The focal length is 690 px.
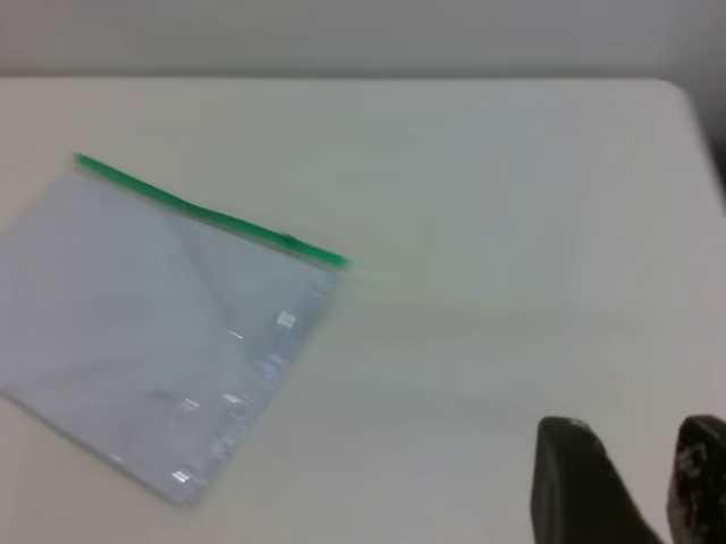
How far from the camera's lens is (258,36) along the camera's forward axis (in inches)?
29.06

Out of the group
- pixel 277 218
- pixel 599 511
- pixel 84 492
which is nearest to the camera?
pixel 599 511

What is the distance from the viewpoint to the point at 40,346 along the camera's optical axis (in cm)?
58.4

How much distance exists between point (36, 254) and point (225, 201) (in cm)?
17.7

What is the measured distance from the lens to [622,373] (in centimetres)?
54.1

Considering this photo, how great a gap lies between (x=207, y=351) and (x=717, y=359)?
15.99 inches

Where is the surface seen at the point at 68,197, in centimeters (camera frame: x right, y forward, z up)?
(-28.1, 67.9, 7.8)

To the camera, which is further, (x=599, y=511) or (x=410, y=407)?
(x=410, y=407)

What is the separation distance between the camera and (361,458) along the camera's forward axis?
0.512m

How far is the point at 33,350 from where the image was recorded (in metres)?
0.582

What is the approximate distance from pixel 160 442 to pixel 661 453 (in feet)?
1.216

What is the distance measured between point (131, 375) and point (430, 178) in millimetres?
328

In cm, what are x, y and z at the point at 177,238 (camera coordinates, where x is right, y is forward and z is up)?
(-16.7, 64.3, 3.7)

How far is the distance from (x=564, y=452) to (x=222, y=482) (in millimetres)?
438

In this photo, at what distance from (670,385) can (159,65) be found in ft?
2.012

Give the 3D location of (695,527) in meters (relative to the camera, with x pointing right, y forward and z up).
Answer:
(0.059, 0.120, -0.043)

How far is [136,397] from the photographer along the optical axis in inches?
21.74

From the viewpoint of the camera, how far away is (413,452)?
51.2cm

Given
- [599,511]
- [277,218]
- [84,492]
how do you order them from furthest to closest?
[277,218]
[84,492]
[599,511]

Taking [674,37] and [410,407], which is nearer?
[410,407]

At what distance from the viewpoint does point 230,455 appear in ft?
1.703

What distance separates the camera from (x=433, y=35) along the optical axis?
0.726 meters

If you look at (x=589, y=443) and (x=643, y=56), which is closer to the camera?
(x=589, y=443)
